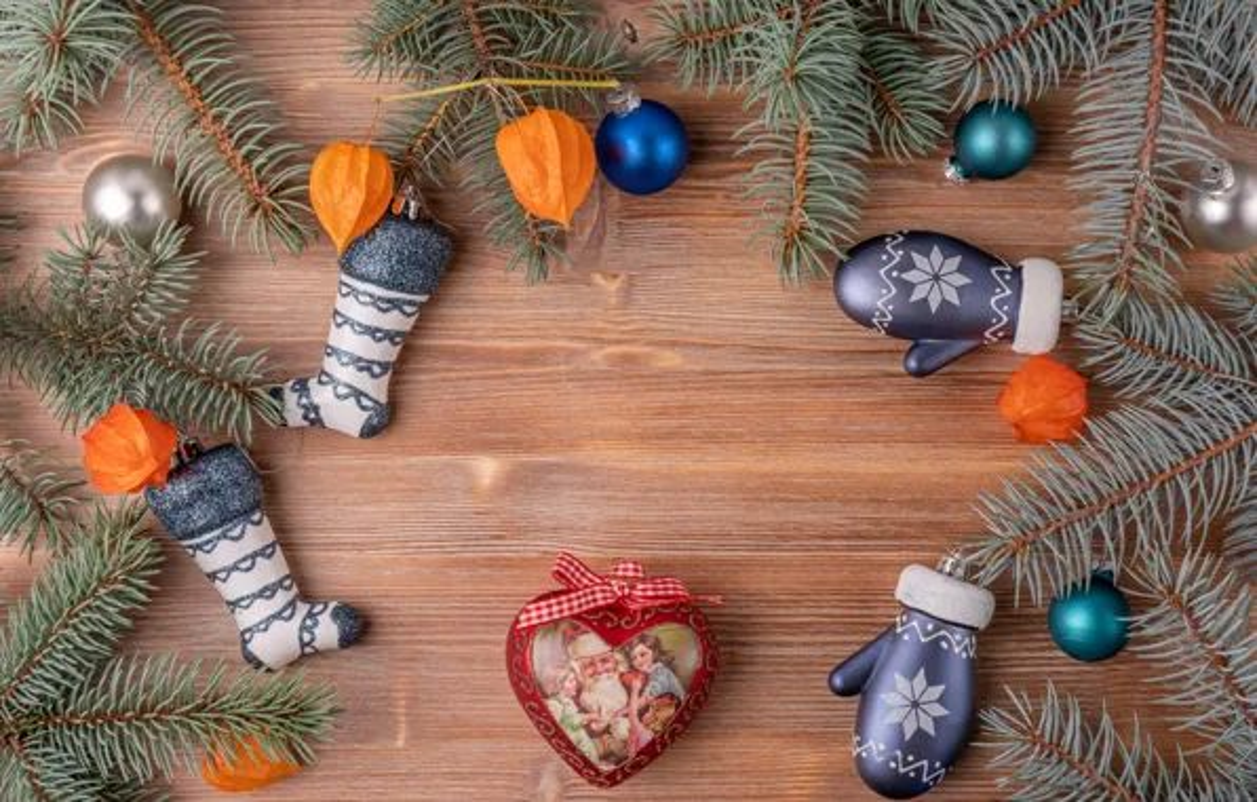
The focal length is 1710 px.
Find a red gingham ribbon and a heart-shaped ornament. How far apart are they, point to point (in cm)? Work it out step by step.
Red gingham ribbon: at (604, 592), depth ≈ 72.5 cm
Heart-shaped ornament: at (610, 678), depth ≈ 72.0 cm
Difference in the image plane ≈ 3.6 cm
Depth difference = 72.5 - 72.0 = 0.5 cm
Total distance = sqrt(difference in the image plane^2 + depth difference^2) = sqrt(3.6^2 + 0.5^2) = 3.6 cm
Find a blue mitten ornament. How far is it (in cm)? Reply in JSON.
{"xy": [950, 298], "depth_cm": 72.5}
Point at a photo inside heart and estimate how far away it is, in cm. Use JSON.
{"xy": [614, 684], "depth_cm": 72.1}
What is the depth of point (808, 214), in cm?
72.2
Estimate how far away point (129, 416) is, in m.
0.699
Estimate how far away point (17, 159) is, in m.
0.754
